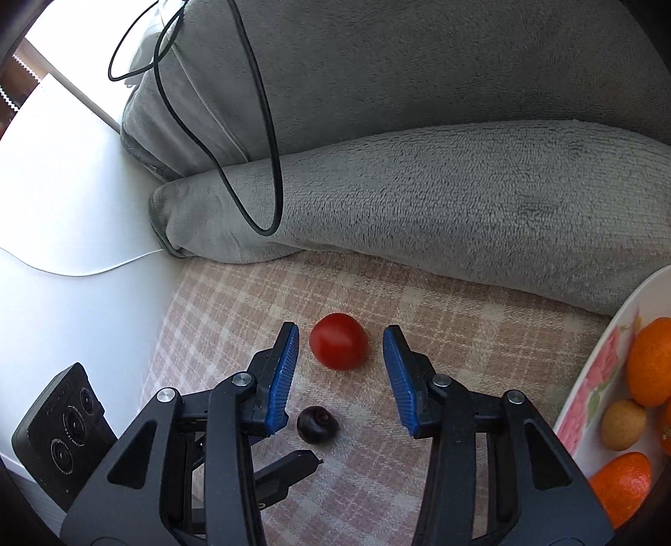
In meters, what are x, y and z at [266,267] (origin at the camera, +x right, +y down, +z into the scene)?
(-0.059, 0.002, 0.213)

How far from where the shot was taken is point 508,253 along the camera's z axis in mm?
86

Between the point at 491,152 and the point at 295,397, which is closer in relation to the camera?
the point at 491,152

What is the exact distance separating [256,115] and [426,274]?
0.146 metres

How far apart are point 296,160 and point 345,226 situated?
48 millimetres

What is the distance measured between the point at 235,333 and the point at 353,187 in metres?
0.156

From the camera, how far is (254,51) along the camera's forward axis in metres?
0.094

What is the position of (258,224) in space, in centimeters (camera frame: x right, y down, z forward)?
(-5.4, -2.8, 17.0)

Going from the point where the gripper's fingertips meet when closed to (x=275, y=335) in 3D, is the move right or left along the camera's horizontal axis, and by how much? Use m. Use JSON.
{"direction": "left", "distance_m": 0.045}

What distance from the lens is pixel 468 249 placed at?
0.097m

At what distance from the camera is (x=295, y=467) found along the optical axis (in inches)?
3.41

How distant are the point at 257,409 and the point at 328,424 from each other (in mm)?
66

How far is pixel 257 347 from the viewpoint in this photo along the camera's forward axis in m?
0.179

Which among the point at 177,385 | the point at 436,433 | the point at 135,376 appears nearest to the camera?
the point at 436,433

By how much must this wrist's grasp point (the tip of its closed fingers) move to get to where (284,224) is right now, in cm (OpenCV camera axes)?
(-3.2, -6.0, 1.9)

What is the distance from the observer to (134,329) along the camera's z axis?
278 millimetres

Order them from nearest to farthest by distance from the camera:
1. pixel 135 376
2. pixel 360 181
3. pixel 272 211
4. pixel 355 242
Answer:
pixel 360 181 → pixel 355 242 → pixel 272 211 → pixel 135 376

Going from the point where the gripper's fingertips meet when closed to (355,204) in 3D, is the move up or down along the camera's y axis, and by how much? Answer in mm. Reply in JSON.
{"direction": "up", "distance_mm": 63}

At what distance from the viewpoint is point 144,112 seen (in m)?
0.164

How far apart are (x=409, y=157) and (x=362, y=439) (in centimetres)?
13.6

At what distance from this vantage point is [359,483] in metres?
0.100

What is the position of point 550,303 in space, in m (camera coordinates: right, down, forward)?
(0.105, 0.019, 0.094)

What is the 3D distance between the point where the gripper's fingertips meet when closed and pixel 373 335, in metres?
0.021

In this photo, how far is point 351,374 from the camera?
5.30 inches

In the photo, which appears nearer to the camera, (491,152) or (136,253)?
(491,152)

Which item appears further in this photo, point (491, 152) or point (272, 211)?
point (272, 211)

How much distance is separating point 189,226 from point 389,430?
25.9 cm
